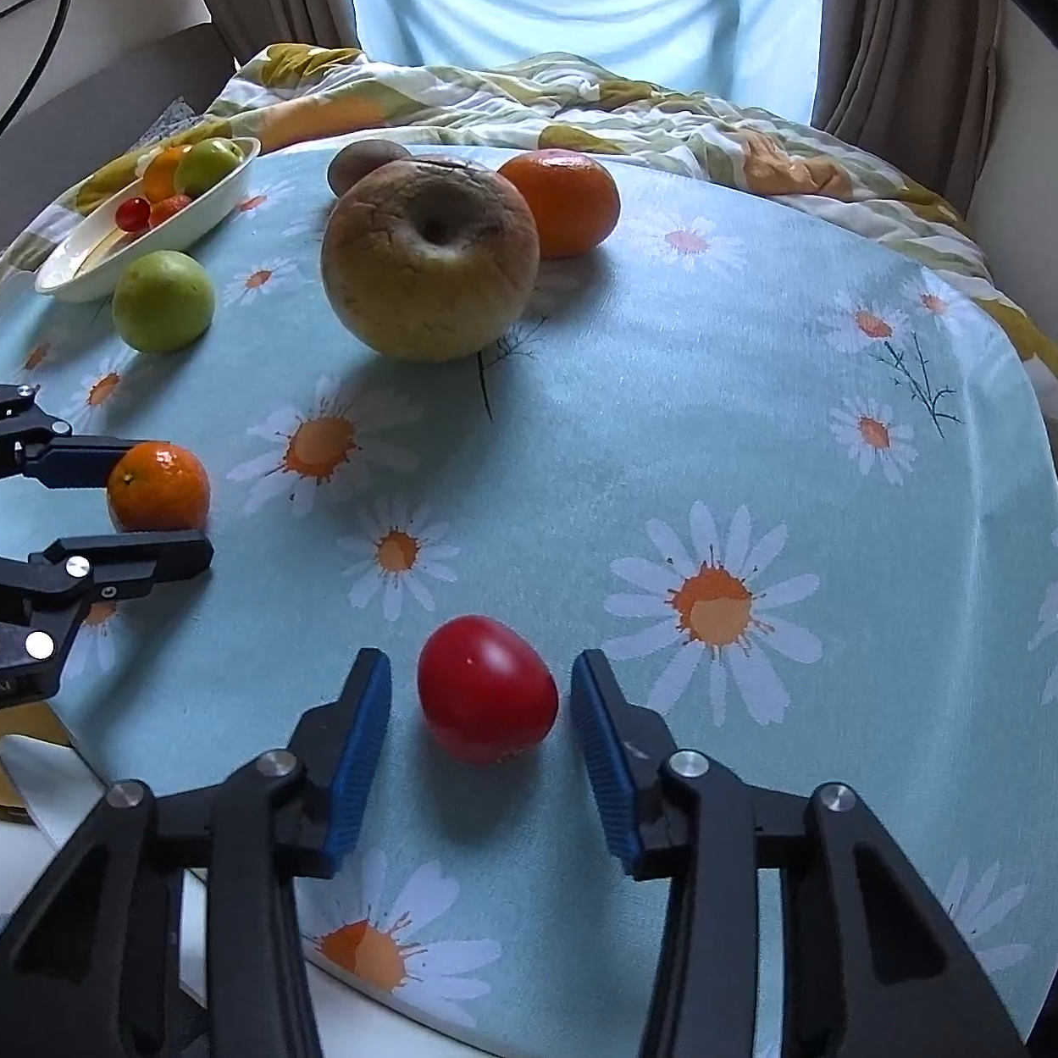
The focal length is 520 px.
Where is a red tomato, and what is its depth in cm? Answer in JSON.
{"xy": [484, 688], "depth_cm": 10.2}
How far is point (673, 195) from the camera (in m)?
0.230
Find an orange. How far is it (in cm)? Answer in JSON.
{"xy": [562, 199], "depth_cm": 17.3}
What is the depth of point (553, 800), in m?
0.111
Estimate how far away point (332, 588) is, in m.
0.144
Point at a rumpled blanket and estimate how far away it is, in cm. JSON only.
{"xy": [561, 110], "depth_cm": 76.1}
